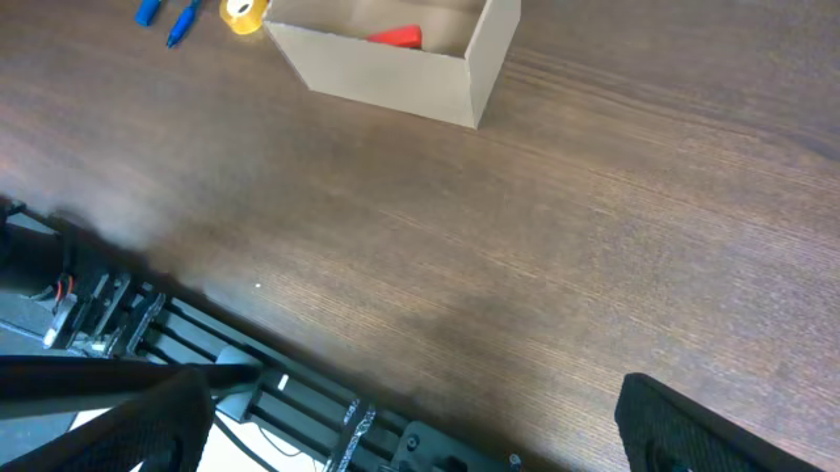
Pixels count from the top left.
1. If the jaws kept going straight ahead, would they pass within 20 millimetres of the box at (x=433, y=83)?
No
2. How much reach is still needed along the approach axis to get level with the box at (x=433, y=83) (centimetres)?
32.0 centimetres from the fingertips.
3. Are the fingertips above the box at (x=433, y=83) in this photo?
No.
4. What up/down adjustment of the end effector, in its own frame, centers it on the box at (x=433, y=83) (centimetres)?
The gripper should go 3.7 centimetres up.
